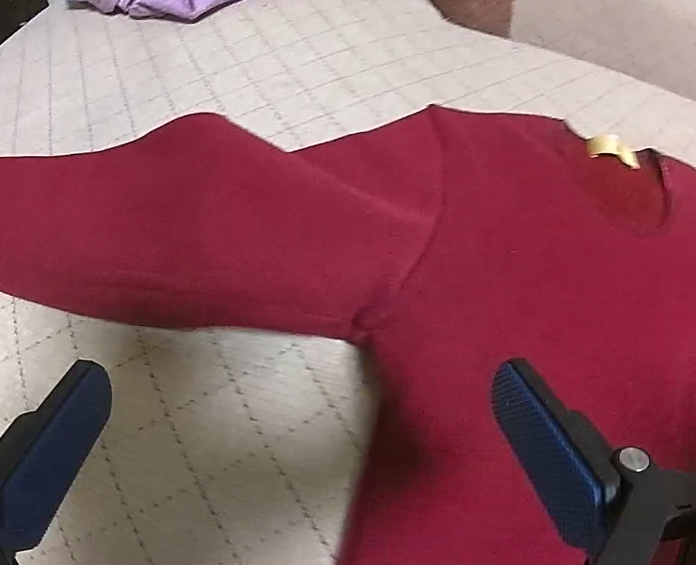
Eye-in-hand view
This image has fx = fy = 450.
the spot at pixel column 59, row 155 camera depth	265 mm.
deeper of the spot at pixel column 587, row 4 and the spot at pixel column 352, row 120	The spot at pixel column 587, row 4.
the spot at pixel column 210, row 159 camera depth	229 mm.
